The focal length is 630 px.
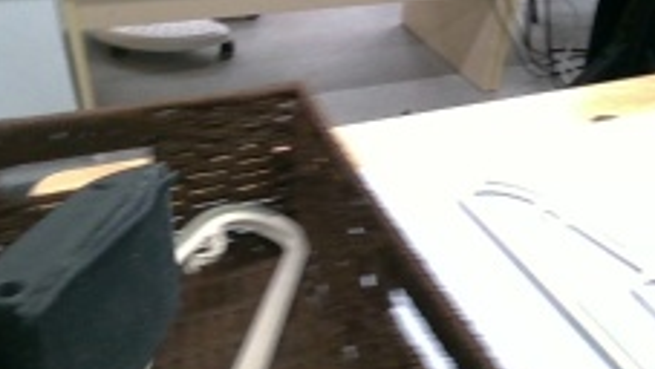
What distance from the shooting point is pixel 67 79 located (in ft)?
4.598

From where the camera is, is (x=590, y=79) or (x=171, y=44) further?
(x=171, y=44)

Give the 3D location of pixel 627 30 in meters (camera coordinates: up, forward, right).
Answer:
(0.388, 1.513, 0.755)

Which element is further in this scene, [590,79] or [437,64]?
[437,64]

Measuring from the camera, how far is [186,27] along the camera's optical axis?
6.432 feet

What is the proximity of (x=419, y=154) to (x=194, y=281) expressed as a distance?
0.253 metres

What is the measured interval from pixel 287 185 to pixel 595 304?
216 millimetres

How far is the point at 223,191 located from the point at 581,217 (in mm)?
274

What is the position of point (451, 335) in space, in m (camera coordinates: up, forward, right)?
(-0.055, 0.228, 0.045)

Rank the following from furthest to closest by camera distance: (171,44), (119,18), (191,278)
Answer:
(171,44), (119,18), (191,278)

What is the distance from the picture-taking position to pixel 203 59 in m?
2.007

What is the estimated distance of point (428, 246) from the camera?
445 millimetres

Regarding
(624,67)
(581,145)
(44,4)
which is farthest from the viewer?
(624,67)

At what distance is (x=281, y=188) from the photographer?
40.8cm

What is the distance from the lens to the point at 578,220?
1.542 ft

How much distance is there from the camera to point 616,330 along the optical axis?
0.386 metres

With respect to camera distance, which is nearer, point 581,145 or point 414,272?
point 414,272

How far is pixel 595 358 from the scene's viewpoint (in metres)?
0.368

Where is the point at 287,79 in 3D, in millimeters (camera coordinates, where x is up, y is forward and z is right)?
(325, 1931, -122)

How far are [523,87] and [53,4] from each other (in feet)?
4.363

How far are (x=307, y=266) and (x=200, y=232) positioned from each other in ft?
0.231

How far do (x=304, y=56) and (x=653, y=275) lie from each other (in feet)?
5.690

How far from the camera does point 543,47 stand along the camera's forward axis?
200.0 centimetres
